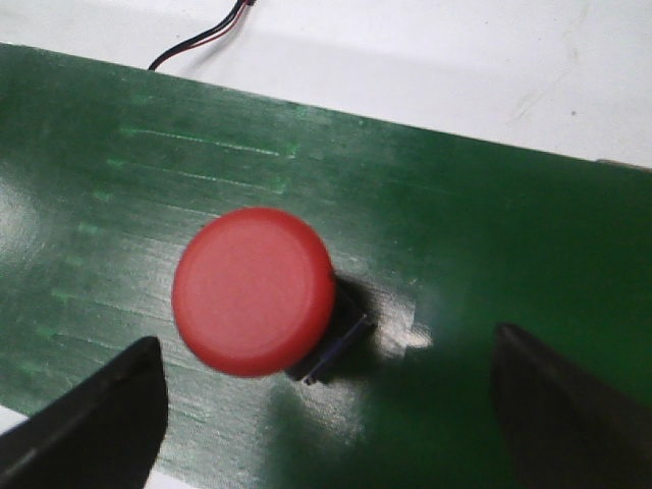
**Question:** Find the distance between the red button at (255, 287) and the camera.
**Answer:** 11.2 cm.

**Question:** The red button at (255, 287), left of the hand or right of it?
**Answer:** Left.

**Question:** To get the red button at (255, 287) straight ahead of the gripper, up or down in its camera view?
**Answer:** Up.

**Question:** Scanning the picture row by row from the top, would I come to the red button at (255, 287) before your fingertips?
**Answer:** Yes.

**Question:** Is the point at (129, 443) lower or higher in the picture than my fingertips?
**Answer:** Lower.

